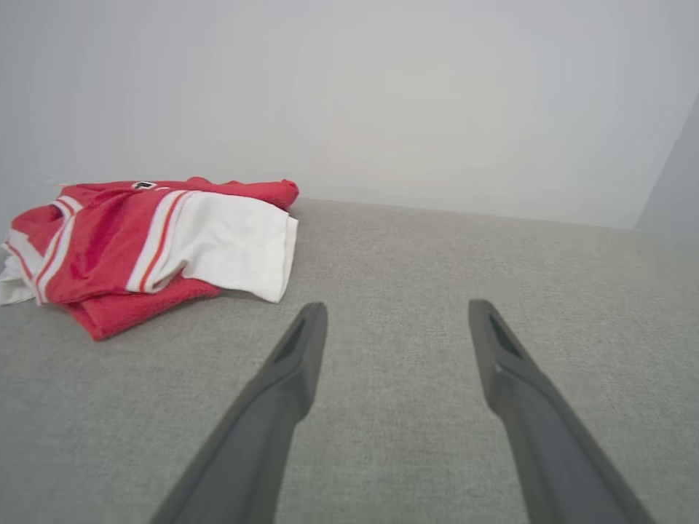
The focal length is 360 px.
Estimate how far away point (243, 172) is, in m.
0.649
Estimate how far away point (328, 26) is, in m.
0.535
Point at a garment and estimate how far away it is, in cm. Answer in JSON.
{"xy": [147, 243], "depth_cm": 26.2}
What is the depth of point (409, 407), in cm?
21.1
